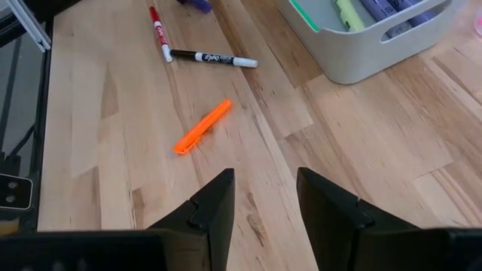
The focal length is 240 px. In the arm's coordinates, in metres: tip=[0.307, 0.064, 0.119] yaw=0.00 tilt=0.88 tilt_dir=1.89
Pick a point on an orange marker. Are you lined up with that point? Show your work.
Orange marker: pixel (188, 141)
Where the gripper would land, going straight down: (307, 216)
Error right in the image ≈ -0.122 m
Error up in the image ≈ 0.085 m
Image right, in the arm's axes = (cos(yaw), sin(yaw)) = (cos(0.00), sin(0.00)) = (1.000, 0.000)
Image up, in the arm's axes = (-sin(yaw), cos(yaw)) = (0.000, 1.000)
Move = error right · image right + error up · image up = -0.122 · (1.000, 0.000) + 0.085 · (0.000, 1.000) = (-0.122, 0.085) m
Target = tip + move = (0.307, 0.064) + (-0.122, 0.085) = (0.185, 0.149) m
Length of the move = √((-0.122)² + 0.085²) = 0.149 m
Lined up (within 0.02 m)? 0.149 ≥ 0.02, so no
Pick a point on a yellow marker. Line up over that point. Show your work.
Yellow marker: pixel (354, 23)
Where the gripper would land, going straight down: (307, 216)
Error right in the image ≈ 0.074 m
Error up in the image ≈ 0.196 m
Image right, in the arm's axes = (cos(yaw), sin(yaw)) = (cos(0.00), sin(0.00)) = (1.000, 0.000)
Image up, in the arm's axes = (-sin(yaw), cos(yaw)) = (0.000, 1.000)
Move = error right · image right + error up · image up = 0.074 · (1.000, 0.000) + 0.196 · (0.000, 1.000) = (0.074, 0.196) m
Target = tip + move = (0.307, 0.064) + (0.074, 0.196) = (0.381, 0.260) m
Length of the move = √(0.074² + 0.196²) = 0.210 m
Already lined up (within 0.02 m)? 0.210 ≥ 0.02, so no
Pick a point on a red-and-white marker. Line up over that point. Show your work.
Red-and-white marker: pixel (156, 19)
Where the gripper would land, going straight down: (307, 216)
Error right in the image ≈ -0.203 m
Error up in the image ≈ 0.310 m
Image right, in the arm's axes = (cos(yaw), sin(yaw)) = (cos(0.00), sin(0.00)) = (1.000, 0.000)
Image up, in the arm's axes = (-sin(yaw), cos(yaw)) = (0.000, 1.000)
Move = error right · image right + error up · image up = -0.203 · (1.000, 0.000) + 0.310 · (0.000, 1.000) = (-0.203, 0.310) m
Target = tip + move = (0.307, 0.064) + (-0.203, 0.310) = (0.104, 0.374) m
Length of the move = √((-0.203)² + 0.310²) = 0.371 m
Already lined up (within 0.02 m)? 0.371 ≥ 0.02, so no
